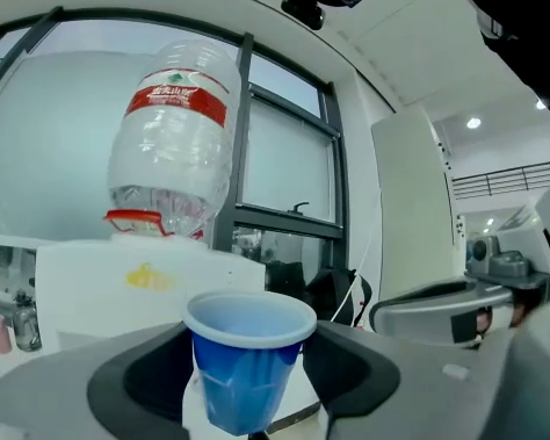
Q1. From the camera, how far is the cup at (245, 382)?
Options: 3.1 centimetres | 5.8 centimetres
A1. 5.8 centimetres

Q2. Judging from the image, how far is the cup at (245, 382) from pixel (88, 229)?
Options: 12.0 centimetres | 45.6 centimetres | 23.4 centimetres | 88.9 centimetres
A2. 88.9 centimetres

Q3. I need the actual distance from pixel (370, 101) to pixel (217, 206), not the on-screen one.
Options: 272.5 centimetres | 81.2 centimetres | 121.6 centimetres | 182.0 centimetres
A3. 182.0 centimetres

Q4. Does the camera see pixel (370, 101) at a greater distance than pixel (88, 229)?
Options: Yes | No
A4. Yes

Q5. Pixel (283, 93) — depth?
Options: 124.5 centimetres | 267.6 centimetres
A5. 124.5 centimetres

Q6. What's the front-to-back distance from pixel (136, 216) to pixel (310, 239), relative to the camera?
Options: 399.2 centimetres | 105.1 centimetres | 164.0 centimetres | 255.8 centimetres
A6. 105.1 centimetres

Q7. From the camera's point of view, which is nearer: pixel (217, 206) or pixel (197, 160)?
Options: pixel (197, 160) | pixel (217, 206)
A7. pixel (197, 160)

